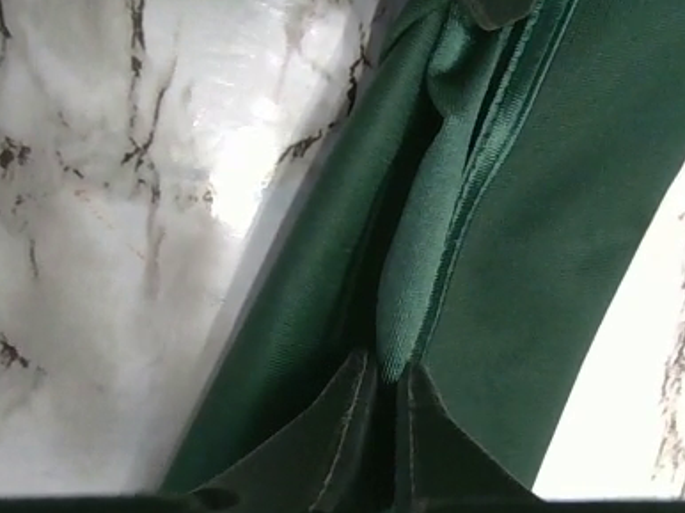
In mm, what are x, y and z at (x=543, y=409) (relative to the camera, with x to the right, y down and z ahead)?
(53, 40, 177)

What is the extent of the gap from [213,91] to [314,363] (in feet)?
0.187

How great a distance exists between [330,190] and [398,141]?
0.65 inches

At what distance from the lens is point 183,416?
5.74 inches

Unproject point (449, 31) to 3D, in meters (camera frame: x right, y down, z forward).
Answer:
(0.021, -0.043, 0.134)

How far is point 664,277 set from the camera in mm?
198

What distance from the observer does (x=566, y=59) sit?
14.8cm

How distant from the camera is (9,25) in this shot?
115 mm

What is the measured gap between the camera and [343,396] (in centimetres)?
11.7

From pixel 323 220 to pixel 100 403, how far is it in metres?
0.055

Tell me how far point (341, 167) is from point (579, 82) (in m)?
0.058

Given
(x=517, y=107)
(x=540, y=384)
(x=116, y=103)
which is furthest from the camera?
(x=540, y=384)

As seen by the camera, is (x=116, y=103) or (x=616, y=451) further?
(x=616, y=451)

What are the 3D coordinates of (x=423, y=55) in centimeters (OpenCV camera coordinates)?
(1.6, -3.8, 13.4)

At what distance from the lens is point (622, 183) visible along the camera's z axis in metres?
0.165

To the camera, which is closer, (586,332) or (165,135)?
(165,135)

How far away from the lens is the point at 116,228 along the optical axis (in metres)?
0.130

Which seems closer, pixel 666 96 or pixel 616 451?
pixel 666 96

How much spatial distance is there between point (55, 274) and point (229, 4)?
0.185 feet

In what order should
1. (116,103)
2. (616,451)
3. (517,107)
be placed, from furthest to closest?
(616,451)
(517,107)
(116,103)

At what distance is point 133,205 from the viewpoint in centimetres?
13.0

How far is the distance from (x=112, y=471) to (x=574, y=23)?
13.3cm

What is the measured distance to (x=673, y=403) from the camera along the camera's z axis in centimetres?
21.9
